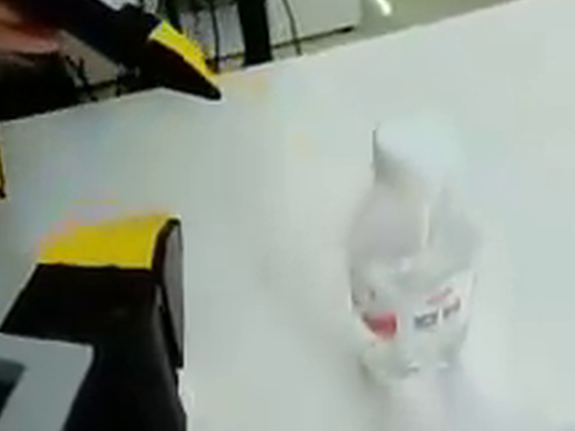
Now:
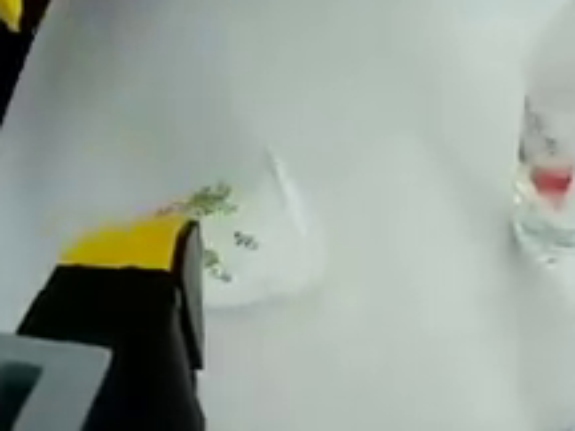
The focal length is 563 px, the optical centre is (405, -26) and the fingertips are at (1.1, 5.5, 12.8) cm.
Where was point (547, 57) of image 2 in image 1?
[362, 221]
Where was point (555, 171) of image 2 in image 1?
[380, 316]
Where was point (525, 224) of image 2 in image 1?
[369, 356]
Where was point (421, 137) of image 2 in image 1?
[270, 282]
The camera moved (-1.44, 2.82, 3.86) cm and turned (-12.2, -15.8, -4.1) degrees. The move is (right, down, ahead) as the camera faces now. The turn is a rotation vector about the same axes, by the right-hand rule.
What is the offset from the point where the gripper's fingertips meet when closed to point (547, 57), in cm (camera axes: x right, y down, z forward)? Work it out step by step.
Match in image 1: (362, 221)
Lens distortion: too large to triangulate
Depth ~ 20.1 cm
Right of the camera ~ 5.2 cm
Down from the camera ~ 3.1 cm
From the fingertips = (right, down, depth) - fingertips = (5.2, 3.1, 20.1) - (1.1, 5.5, 12.8) = (4.1, -2.4, 7.3) cm
Would closing now pinch that exact spot? no
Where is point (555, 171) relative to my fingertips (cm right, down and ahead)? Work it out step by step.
Match in image 1: (380, 316)
Lens distortion: too large to triangulate
Depth ~ 20.1 cm
Right of the camera ~ 5.7 cm
Down from the camera ~ 7.6 cm
From the fingertips = (right, down, depth) - fingertips = (5.7, 7.6, 20.1) - (1.1, 5.5, 12.8) = (4.6, 2.1, 7.3) cm
Would closing now pinch that exact spot? no
